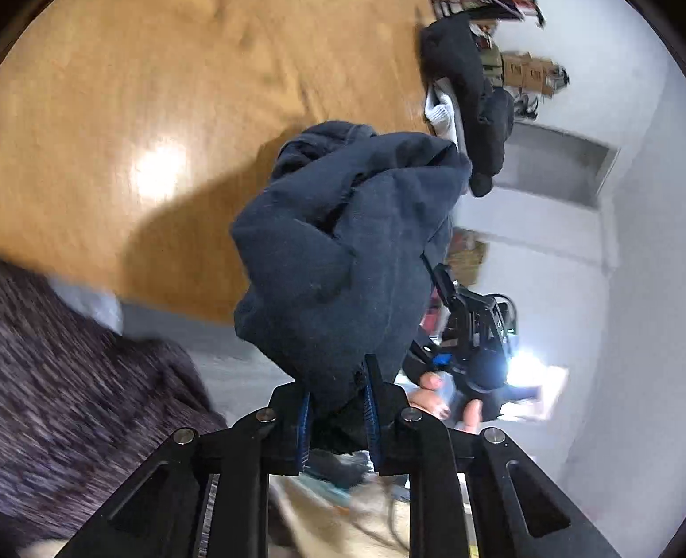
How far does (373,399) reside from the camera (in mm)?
80

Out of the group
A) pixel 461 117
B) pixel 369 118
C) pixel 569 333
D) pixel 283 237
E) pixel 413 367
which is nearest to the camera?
pixel 283 237

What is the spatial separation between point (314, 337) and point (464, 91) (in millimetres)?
444

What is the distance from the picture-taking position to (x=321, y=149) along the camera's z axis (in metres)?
0.13

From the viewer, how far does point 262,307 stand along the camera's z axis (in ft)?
0.31

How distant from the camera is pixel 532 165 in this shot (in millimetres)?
3103

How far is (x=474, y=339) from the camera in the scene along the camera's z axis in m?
0.23

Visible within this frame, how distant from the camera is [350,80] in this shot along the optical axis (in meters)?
0.18

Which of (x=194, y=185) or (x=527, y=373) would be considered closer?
(x=194, y=185)

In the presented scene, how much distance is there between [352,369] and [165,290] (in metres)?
0.08

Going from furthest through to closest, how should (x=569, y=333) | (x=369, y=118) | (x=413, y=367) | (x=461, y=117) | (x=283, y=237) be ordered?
(x=569, y=333)
(x=461, y=117)
(x=413, y=367)
(x=369, y=118)
(x=283, y=237)

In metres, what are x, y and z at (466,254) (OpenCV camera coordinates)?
(1.493, -0.306, 3.059)

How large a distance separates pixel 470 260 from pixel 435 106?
10.200 ft

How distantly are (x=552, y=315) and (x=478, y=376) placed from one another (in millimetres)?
3708

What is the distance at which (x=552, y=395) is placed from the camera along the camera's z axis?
8.511ft

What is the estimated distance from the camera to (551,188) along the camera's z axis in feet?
9.68

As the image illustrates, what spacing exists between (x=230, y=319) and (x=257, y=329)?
46 millimetres

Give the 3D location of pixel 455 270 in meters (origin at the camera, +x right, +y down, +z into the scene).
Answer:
(1.332, -0.110, 3.059)

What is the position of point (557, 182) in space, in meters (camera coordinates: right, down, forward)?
(3.149, -1.457, 2.897)

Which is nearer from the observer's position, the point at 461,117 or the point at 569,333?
the point at 461,117

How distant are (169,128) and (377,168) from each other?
9.3 centimetres

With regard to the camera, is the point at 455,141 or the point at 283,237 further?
the point at 455,141

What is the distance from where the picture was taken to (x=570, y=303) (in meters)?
2.69
